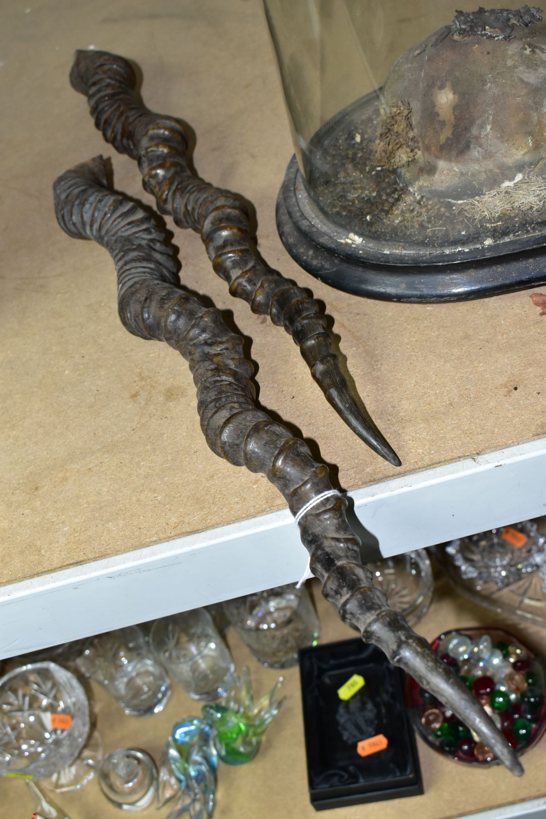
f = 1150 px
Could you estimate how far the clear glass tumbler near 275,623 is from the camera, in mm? 1048 millimeters
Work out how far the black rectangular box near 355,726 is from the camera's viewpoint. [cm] 97.7 centimeters
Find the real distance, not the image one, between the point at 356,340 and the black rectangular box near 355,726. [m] 0.344 meters
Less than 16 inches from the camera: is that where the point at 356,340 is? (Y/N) N
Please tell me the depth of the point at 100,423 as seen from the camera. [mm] 862 millimeters
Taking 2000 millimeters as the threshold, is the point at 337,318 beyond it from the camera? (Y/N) N
